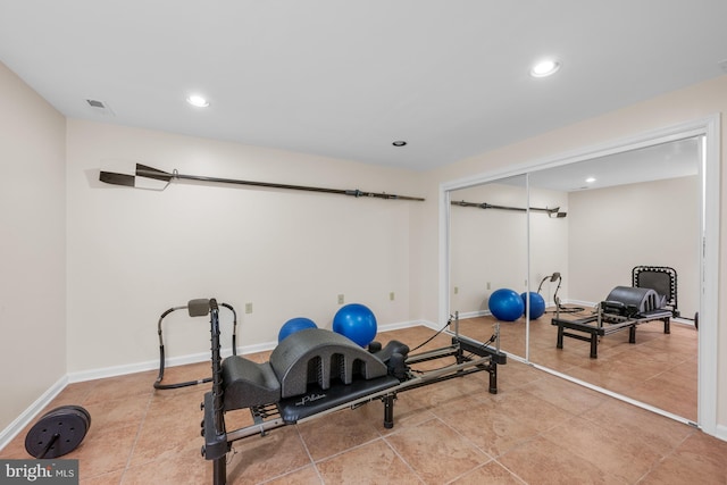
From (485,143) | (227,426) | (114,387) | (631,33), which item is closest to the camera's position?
(631,33)

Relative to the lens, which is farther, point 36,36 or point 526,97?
point 526,97

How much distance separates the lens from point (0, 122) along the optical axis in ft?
6.36

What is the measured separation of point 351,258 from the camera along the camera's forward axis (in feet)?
13.9

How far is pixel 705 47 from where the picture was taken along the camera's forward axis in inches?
68.2

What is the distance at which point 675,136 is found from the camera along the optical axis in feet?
7.25

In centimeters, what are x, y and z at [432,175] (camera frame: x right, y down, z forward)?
(115, -112, 471)

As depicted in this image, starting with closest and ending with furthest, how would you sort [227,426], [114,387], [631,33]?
[631,33]
[227,426]
[114,387]

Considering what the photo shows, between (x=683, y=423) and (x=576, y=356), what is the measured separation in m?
1.11

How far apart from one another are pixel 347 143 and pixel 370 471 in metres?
3.20

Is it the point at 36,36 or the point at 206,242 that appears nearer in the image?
the point at 36,36

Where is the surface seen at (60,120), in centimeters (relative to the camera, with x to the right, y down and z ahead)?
(-286, -115, 266)

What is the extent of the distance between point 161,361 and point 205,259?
1124mm

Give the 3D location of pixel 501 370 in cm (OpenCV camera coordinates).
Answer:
(151, 140, 308)

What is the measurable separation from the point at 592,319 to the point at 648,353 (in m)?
0.54

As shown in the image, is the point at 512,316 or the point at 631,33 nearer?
the point at 631,33

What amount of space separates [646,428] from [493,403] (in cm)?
103

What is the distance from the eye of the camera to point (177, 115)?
8.89 ft

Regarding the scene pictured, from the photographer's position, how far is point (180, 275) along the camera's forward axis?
3.20 meters

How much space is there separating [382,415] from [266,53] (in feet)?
9.15

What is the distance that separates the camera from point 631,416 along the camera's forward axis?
2229 mm

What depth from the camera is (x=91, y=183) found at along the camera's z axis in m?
2.85

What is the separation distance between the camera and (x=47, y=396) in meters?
2.42
